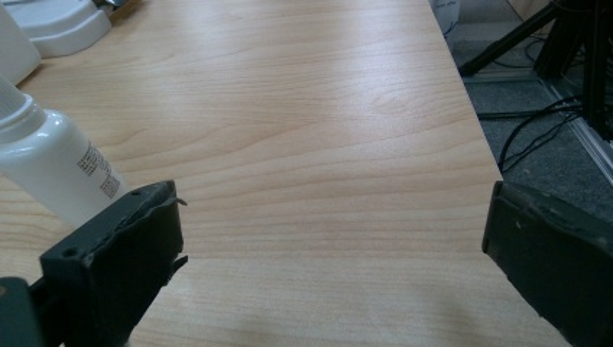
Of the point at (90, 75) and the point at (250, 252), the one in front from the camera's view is the point at (250, 252).
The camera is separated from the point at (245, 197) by 14.9 cm.
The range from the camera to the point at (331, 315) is 10.9 cm.
